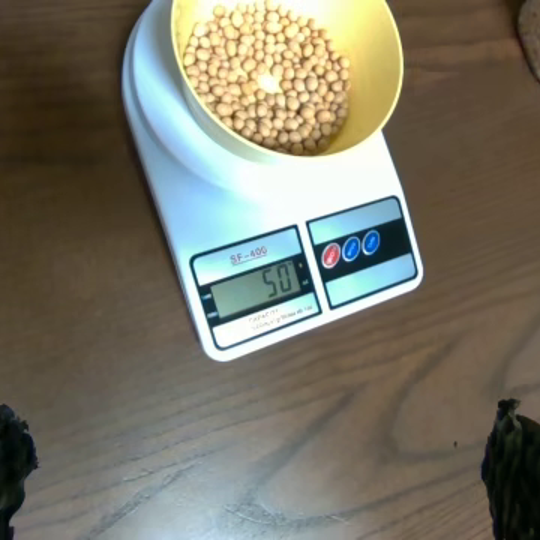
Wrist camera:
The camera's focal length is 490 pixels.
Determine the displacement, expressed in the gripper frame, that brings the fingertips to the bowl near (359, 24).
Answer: 0.054 metres right, then 0.076 metres up, then 0.230 metres forward
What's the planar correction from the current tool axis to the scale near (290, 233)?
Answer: 0.016 metres right, then 0.034 metres down
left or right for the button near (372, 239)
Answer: right
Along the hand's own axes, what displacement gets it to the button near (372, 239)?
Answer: 0.069 metres right, then 0.044 metres down, then 0.211 metres forward
